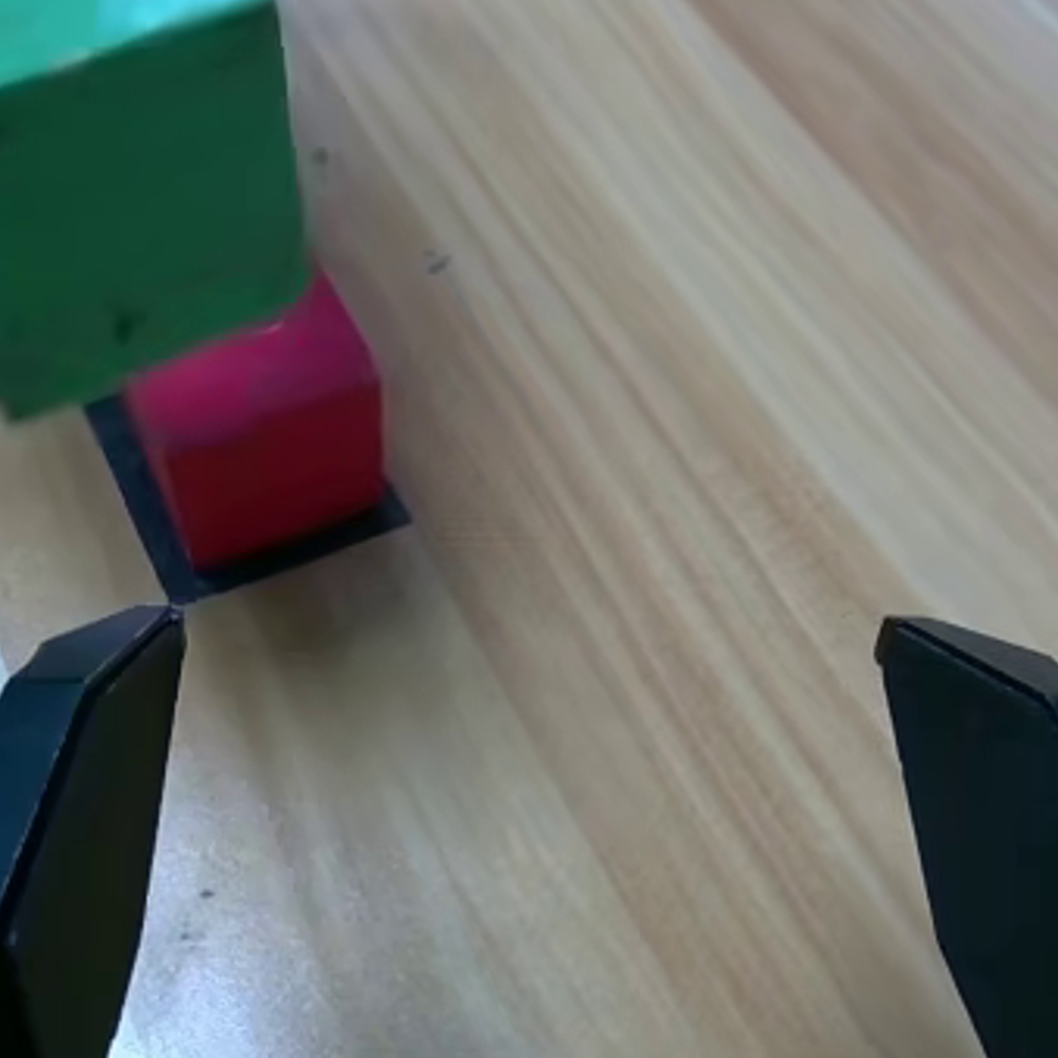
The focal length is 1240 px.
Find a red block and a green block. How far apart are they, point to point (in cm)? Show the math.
Red block: at (254, 426), depth ~ 20.4 cm
Green block: at (54, 48), depth ~ 11.5 cm
Difference across the image ~ 2.4 cm
Depth difference = 20.4 - 11.5 = 8.9 cm
Total distance = sqrt(difference across the image**2 + depth difference**2) = sqrt(2.4**2 + 8.9**2) = 9.2 cm
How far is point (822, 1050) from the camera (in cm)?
19.5
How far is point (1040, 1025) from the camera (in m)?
0.095
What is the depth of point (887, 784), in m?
0.218
